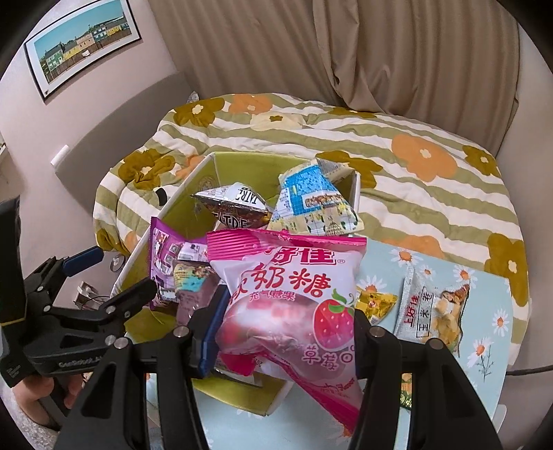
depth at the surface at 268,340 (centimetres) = 8
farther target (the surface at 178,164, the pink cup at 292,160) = Not in this picture.
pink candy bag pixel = 294,287
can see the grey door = NO.
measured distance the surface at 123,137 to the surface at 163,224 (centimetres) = 111
